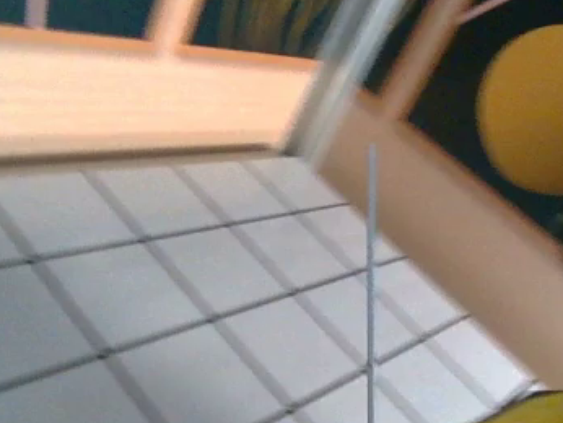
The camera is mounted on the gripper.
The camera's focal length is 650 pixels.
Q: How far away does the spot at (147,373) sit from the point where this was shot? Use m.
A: 0.453
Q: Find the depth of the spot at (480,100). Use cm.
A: 72.5
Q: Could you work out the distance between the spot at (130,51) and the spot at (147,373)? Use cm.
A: 31.3
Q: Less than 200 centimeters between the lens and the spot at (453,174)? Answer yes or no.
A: Yes
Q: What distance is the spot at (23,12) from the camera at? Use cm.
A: 53.6
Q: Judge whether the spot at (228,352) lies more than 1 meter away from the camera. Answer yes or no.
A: No
